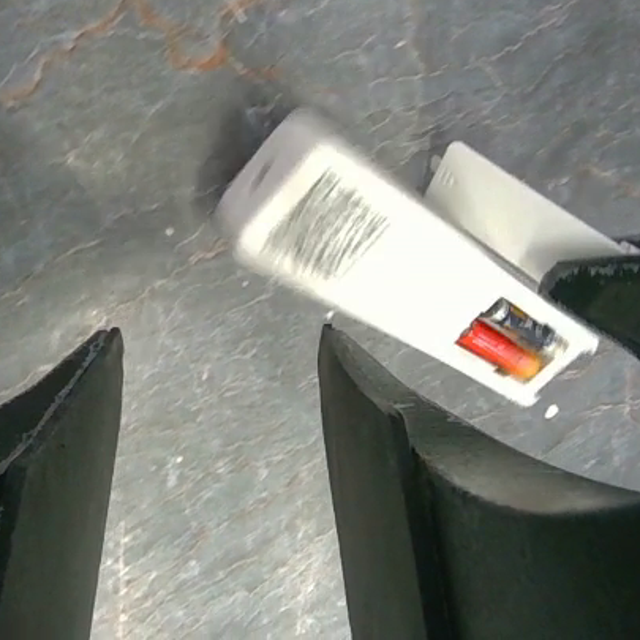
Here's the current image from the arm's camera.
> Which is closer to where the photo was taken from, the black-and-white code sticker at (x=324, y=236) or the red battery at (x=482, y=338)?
the black-and-white code sticker
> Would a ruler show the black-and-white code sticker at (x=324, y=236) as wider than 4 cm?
no
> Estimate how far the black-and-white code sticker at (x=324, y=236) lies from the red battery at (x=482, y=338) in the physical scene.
approximately 7 cm
